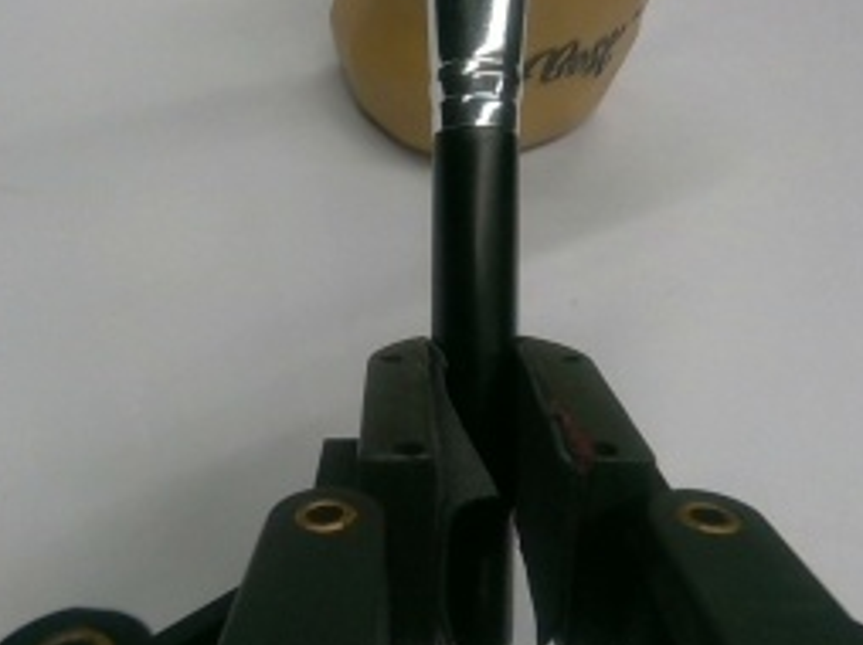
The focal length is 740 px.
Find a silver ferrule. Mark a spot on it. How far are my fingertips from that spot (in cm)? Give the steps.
Where the fingertips would meet: pixel (465, 416), depth ≈ 11.4 cm
Silver ferrule: pixel (463, 106), depth ≈ 8.5 cm
Forward = object depth - fingertip depth = 8.5 - 11.4 = -2.9 cm
Right of the fingertips ≈ -0.3 cm
Down from the fingertips ≈ -3.7 cm
Straight-line distance = √(forward² + right² + down²) = √((-2.9)² + (-0.3)² + (-3.7)²) = 4.7 cm
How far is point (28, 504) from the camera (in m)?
0.135
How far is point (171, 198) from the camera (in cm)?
18.1
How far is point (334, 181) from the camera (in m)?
0.194
